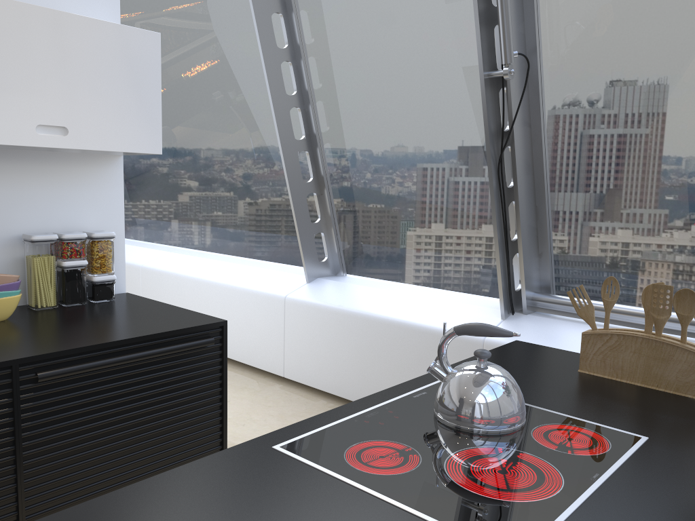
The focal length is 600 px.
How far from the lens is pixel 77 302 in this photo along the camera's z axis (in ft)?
8.59

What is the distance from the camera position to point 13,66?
2.18 metres

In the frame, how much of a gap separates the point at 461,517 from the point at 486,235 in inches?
104

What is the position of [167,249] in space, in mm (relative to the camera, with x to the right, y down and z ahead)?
(-1738, -102, 5827)

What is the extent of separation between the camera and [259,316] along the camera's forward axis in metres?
4.35

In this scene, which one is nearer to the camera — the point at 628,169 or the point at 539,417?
the point at 539,417

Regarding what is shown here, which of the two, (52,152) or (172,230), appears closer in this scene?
(52,152)

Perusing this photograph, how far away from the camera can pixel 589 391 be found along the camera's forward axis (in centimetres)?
168

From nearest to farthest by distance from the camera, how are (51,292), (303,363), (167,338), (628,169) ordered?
(167,338), (51,292), (628,169), (303,363)

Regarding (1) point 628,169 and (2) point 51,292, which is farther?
(1) point 628,169

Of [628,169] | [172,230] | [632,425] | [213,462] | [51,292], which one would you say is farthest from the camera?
[172,230]

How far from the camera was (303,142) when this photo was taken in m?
4.10

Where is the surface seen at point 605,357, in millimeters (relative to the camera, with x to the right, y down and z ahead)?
(775, 292, 1807)

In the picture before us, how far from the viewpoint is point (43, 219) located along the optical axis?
263 cm

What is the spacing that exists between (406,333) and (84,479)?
6.26 feet

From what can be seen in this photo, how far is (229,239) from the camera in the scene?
5302 mm

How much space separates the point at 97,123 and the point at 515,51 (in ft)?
6.11

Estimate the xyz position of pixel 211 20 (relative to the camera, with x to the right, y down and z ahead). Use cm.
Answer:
(-100, -177, 444)

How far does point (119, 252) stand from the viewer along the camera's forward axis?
291cm

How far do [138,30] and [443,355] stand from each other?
1.92 meters

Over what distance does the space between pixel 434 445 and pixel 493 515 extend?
0.28 meters

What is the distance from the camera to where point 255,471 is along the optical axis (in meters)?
1.17

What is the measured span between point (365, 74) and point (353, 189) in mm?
774
